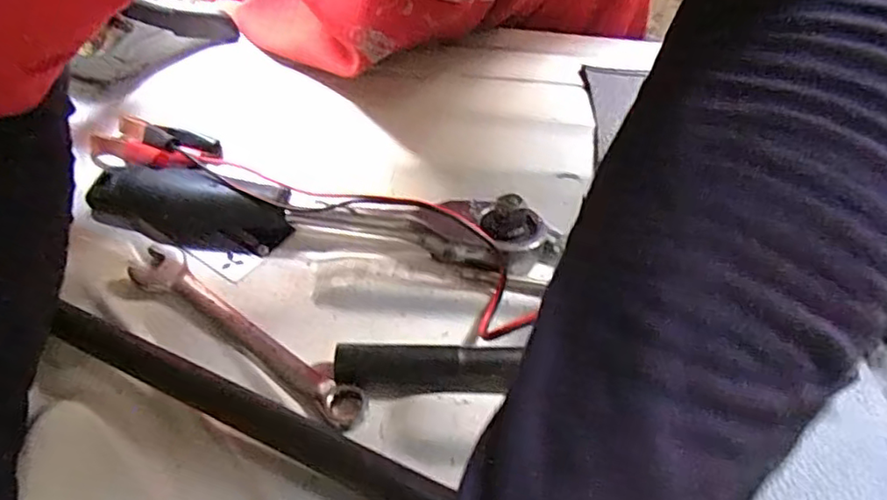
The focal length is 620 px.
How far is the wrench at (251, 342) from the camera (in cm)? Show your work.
Opposite edges: (144, 259), (362, 422)
Real span across the view ≈ 12.8 cm
Span in pixels = √((362 − 144)² + (422 − 259)²) = 272 px
Depth = focal length × real span / span in pixels = 620 × 12.8 / 272 = 29.2 cm
